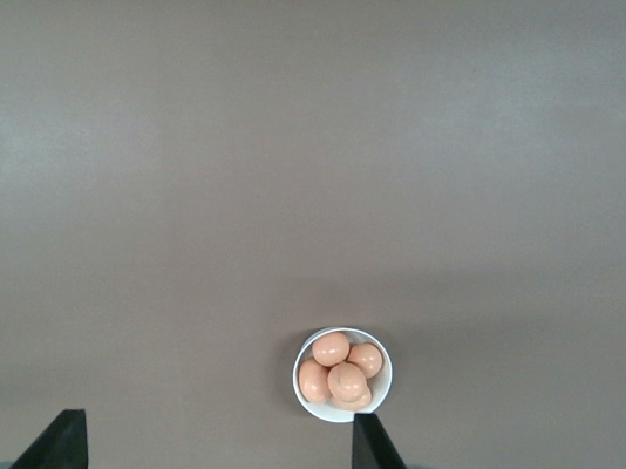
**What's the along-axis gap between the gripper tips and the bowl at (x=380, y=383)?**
36.5 cm

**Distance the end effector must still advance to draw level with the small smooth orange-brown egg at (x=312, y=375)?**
35.8 cm

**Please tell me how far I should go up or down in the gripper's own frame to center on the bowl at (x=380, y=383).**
Down 13.5 cm

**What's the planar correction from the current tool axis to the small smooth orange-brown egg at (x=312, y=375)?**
Right 8.3 cm, down 12.2 cm

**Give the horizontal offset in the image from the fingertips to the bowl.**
Right 16.6 cm

